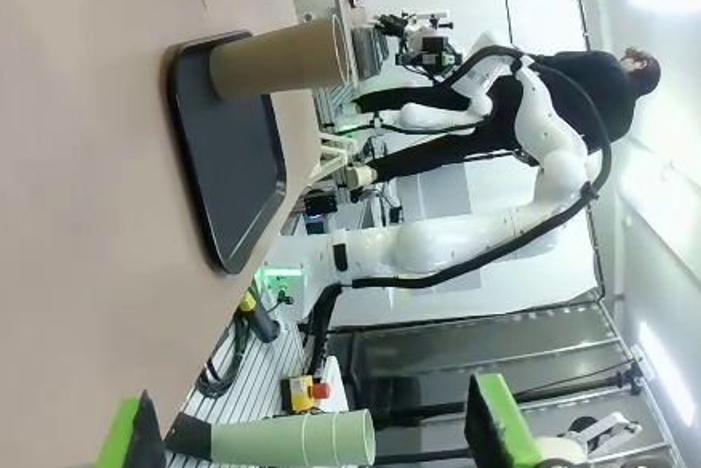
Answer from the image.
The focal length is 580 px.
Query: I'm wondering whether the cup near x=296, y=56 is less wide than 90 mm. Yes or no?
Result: yes
